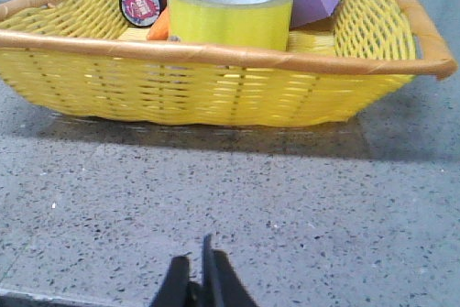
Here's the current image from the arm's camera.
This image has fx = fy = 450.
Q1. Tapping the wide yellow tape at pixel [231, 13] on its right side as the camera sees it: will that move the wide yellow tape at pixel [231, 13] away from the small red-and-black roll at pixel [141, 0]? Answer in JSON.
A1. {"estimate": "no"}

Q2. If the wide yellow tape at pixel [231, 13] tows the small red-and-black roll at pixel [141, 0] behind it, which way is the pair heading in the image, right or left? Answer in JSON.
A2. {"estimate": "right"}

